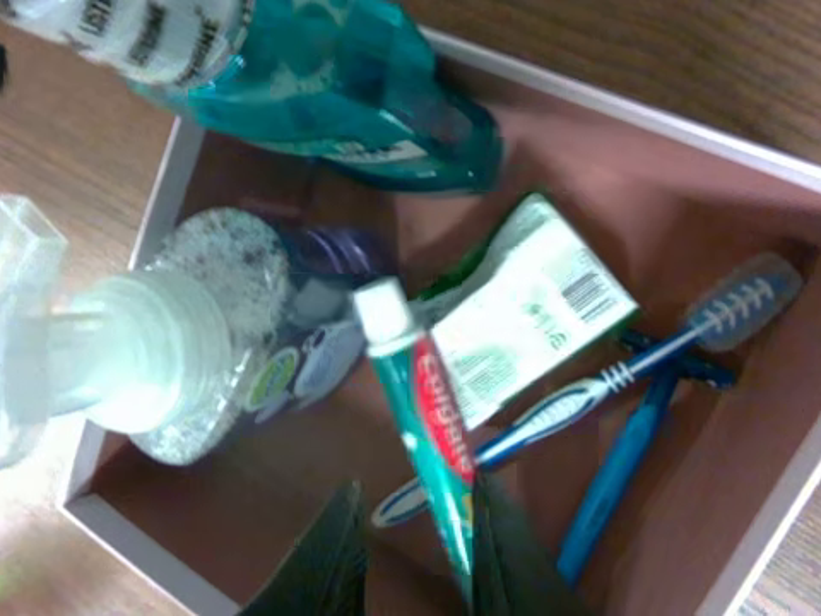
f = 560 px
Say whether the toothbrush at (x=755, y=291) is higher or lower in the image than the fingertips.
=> higher
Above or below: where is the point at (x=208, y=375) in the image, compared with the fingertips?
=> above
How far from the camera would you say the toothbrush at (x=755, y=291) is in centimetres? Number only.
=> 19.0
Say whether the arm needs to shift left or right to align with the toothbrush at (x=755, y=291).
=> right
